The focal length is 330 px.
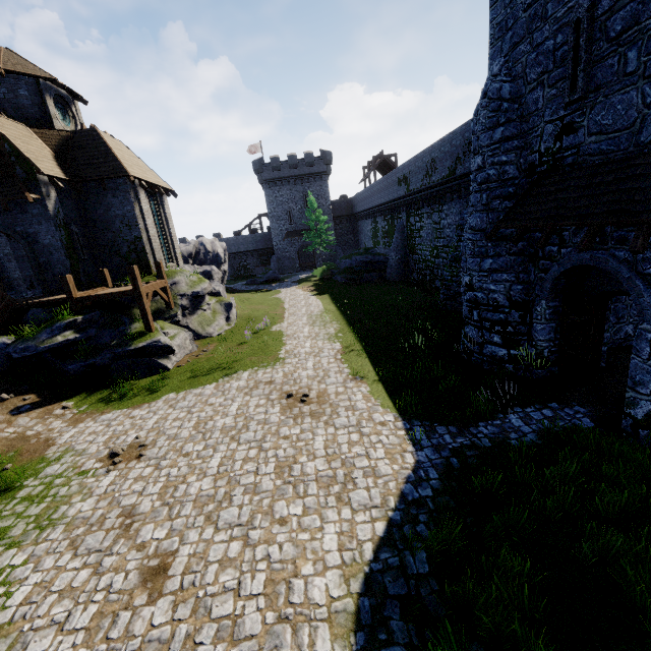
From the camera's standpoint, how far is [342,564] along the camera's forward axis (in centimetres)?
566

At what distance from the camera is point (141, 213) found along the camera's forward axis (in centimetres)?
2008

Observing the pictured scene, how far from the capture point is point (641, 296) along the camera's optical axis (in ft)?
23.6

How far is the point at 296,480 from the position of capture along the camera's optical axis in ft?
24.8

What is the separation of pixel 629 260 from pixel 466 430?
554 cm

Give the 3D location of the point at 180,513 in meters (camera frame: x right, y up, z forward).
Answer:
(-3.15, -4.07, 7.06)

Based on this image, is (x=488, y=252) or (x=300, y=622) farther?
(x=488, y=252)

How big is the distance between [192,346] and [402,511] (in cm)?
1476

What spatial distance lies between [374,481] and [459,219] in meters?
17.0

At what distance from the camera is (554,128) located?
349 inches

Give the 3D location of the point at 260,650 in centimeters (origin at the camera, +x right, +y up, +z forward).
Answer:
(-90, -451, 452)

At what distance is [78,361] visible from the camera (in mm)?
13758

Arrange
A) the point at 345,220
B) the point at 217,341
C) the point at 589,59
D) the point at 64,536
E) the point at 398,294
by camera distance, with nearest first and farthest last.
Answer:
the point at 64,536, the point at 589,59, the point at 217,341, the point at 398,294, the point at 345,220

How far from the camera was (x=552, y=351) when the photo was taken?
10.6 meters

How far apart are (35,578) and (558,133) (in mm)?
15490

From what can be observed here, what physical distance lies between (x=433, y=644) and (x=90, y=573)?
237 inches

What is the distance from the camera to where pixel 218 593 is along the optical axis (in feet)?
17.5

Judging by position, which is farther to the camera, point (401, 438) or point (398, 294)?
point (398, 294)

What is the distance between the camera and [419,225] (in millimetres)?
27469

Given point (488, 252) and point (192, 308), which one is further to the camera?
point (192, 308)

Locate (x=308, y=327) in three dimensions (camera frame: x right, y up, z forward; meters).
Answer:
(-1.03, -0.09, 20.00)

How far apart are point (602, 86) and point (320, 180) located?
46.0m

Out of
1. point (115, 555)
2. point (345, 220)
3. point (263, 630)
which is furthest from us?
point (345, 220)
